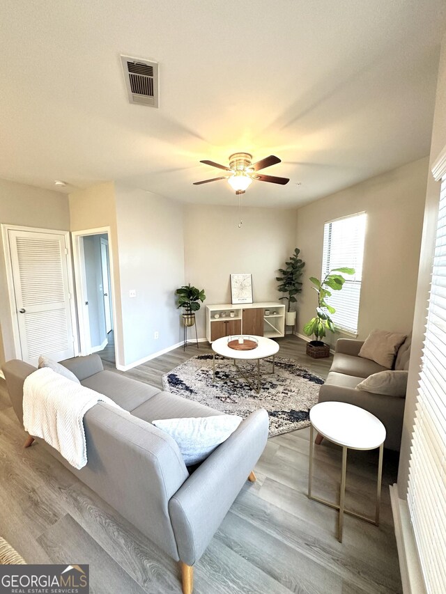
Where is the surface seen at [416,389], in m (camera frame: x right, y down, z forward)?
(1.14, 0.55, 1.33)

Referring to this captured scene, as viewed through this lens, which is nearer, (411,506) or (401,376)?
(411,506)

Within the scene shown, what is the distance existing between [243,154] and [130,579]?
131 inches

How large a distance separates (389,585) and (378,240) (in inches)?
130

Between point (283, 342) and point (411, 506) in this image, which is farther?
point (283, 342)

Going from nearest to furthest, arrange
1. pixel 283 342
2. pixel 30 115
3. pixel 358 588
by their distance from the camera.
pixel 358 588, pixel 30 115, pixel 283 342

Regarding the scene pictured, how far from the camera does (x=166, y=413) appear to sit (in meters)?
1.75

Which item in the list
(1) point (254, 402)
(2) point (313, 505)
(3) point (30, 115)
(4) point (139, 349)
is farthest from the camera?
(4) point (139, 349)

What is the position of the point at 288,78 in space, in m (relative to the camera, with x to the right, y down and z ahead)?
(0.43, -1.44, 1.49)

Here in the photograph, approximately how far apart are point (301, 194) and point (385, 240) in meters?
1.67

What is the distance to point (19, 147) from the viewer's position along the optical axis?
2293 mm

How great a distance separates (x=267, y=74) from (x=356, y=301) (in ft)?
10.5

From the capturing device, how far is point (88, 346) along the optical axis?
423cm

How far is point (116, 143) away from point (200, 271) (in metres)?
2.80

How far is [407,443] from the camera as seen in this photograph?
1380 millimetres

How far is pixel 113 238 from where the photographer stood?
3.35 m

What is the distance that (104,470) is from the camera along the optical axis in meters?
1.20

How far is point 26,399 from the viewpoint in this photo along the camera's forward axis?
149cm

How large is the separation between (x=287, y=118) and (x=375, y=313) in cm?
273

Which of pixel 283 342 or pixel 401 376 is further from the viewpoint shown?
pixel 283 342

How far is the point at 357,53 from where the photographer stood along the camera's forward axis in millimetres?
1316

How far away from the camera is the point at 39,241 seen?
11.4ft

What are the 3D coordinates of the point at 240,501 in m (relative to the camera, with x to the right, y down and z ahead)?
(0.12, 1.39, 1.53)
